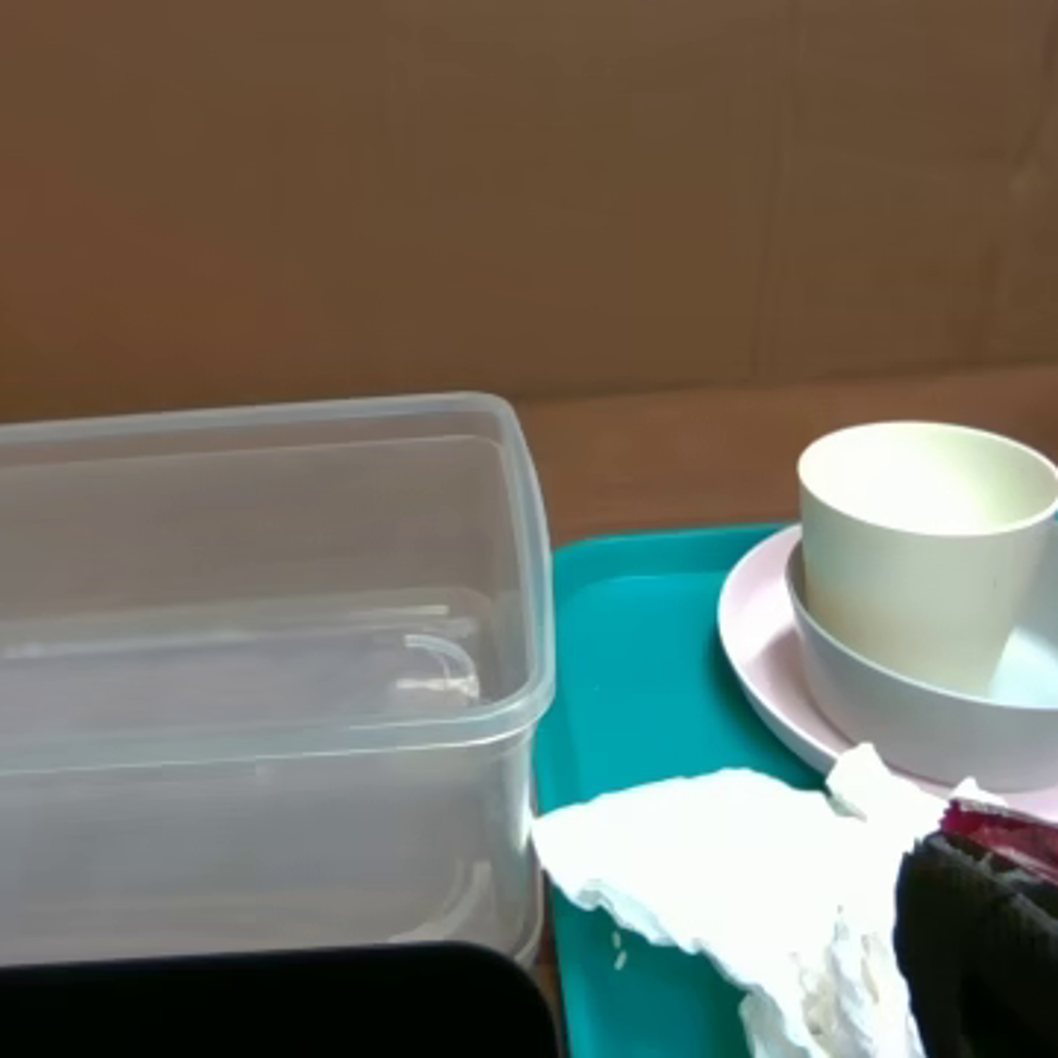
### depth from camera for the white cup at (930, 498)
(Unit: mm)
It's about 314 mm away.

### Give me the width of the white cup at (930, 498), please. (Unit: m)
About 0.07 m across.

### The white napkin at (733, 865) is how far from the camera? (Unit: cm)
It's 25 cm away.

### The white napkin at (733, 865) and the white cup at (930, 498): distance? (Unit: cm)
They're about 15 cm apart.

